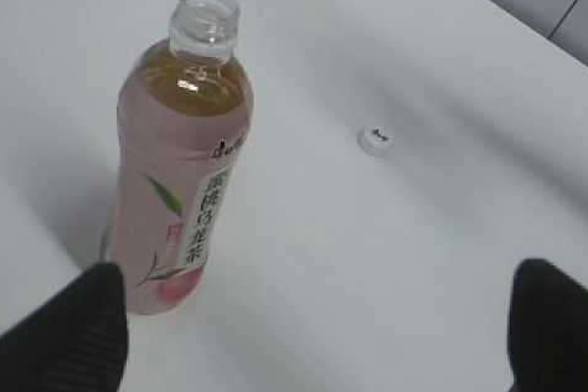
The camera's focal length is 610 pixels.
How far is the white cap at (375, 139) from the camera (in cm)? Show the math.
True span: about 3.0 cm
Endpoints: (361, 130), (388, 149)
Span in the image = sqrt((388 - 361)^2 + (149 - 130)^2) = 33 px
Depth = focal length * true span / span in the image = 610 * 3.0 / 33 = 55.5 cm
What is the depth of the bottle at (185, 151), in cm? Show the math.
True span: about 5.5 cm
Endpoints: (119, 140), (235, 160)
Span in the image = sqrt((235 - 119)^2 + (160 - 140)^2) = 118 px
Depth = focal length * true span / span in the image = 610 * 5.5 / 118 = 28.4 cm
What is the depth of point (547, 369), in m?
0.104
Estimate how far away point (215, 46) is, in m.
0.265
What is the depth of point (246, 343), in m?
0.383
